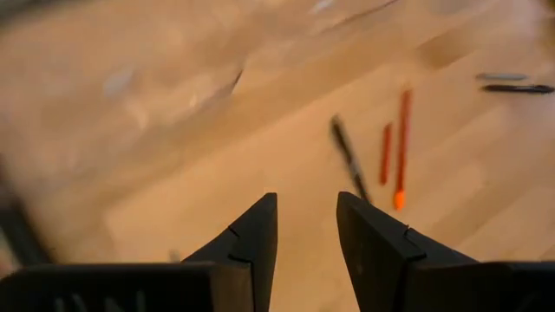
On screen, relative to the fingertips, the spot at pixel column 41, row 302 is lower.
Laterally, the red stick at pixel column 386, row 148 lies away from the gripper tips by 139 mm to the right.
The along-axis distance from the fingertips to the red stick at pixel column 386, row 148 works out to 282 mm.
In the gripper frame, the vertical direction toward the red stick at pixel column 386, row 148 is down.
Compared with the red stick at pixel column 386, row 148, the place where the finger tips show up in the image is lower.
